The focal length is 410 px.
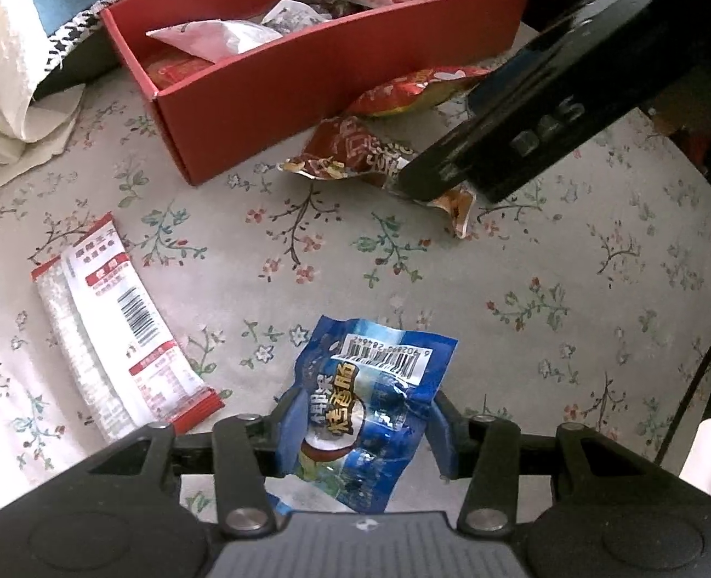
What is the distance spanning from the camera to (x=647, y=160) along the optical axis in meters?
0.264

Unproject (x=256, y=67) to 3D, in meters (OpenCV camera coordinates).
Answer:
(-0.049, -0.109, 0.176)

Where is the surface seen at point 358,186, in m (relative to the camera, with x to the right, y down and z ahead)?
(0.001, -0.057, 0.224)

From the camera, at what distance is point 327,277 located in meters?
0.200

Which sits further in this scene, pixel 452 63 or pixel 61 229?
pixel 452 63

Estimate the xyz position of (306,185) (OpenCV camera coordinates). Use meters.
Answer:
(-0.027, -0.057, 0.221)

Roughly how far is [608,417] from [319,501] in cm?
16.4

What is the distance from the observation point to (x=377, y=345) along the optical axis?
0.504 ft

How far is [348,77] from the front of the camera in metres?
0.220

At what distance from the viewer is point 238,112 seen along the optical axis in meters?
0.193

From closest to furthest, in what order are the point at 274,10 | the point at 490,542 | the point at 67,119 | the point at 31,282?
1. the point at 490,542
2. the point at 31,282
3. the point at 67,119
4. the point at 274,10

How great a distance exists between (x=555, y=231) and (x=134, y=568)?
25.2 cm

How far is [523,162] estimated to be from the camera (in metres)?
0.098

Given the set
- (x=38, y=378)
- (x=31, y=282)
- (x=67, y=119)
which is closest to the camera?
(x=38, y=378)

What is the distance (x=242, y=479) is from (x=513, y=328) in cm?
16.7

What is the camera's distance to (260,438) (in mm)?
100

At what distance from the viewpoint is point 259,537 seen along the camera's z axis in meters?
0.056

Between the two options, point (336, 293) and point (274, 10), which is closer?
point (336, 293)

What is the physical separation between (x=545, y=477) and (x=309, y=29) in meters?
0.255

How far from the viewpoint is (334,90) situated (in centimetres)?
22.3

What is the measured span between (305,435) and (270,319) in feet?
0.212

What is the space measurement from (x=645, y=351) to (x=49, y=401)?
346mm
